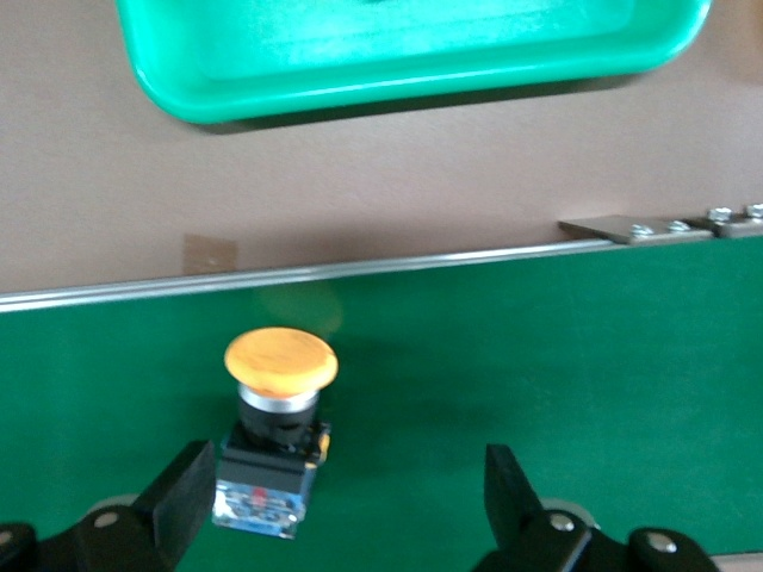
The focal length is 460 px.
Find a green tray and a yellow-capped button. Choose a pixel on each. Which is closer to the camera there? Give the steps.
Green tray: pixel (212, 60), depth: about 22.3 cm
Yellow-capped button: pixel (279, 362), depth: about 16.6 cm
Comparison: 16.6 < 22.3
Answer: yellow-capped button
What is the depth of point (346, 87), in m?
0.203
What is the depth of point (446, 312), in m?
0.182
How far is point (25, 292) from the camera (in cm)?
25.3
